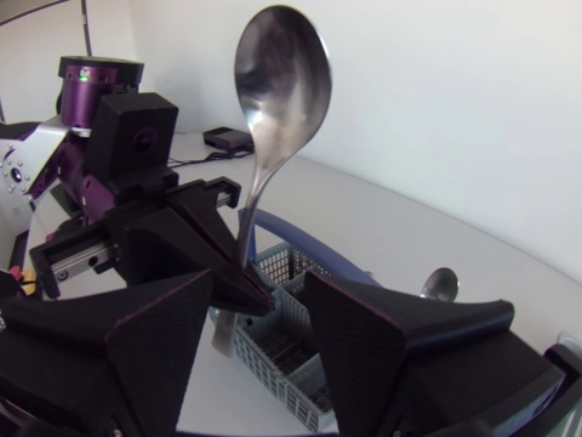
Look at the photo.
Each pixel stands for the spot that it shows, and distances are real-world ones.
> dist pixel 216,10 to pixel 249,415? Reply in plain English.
The straight-line distance between pixel 216,10 and pixel 249,415 is 55.5 in.
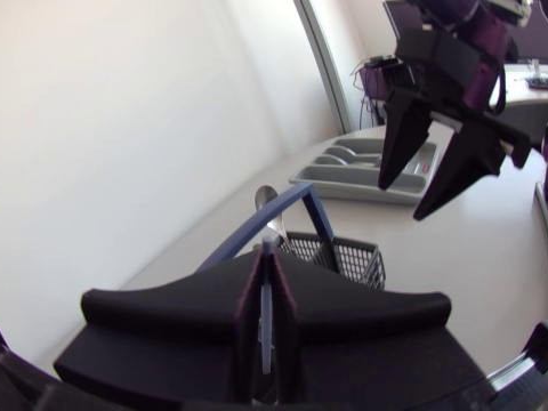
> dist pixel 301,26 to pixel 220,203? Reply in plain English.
The straight-line distance between pixel 301,26 and pixel 220,203 is 42.8 in.
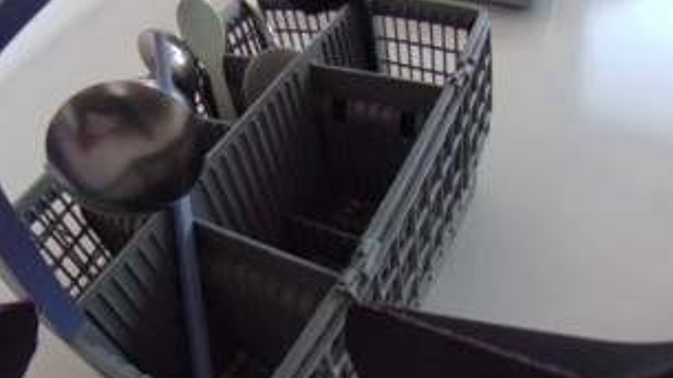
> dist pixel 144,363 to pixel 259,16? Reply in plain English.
The straight-line distance between pixel 144,363 and pixel 259,16 is 8.2 in.
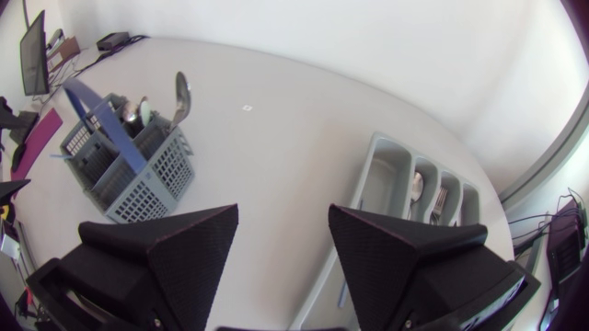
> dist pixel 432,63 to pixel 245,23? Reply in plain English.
The straight-line distance between pixel 432,63 and pixel 245,23 is 22.8 in.
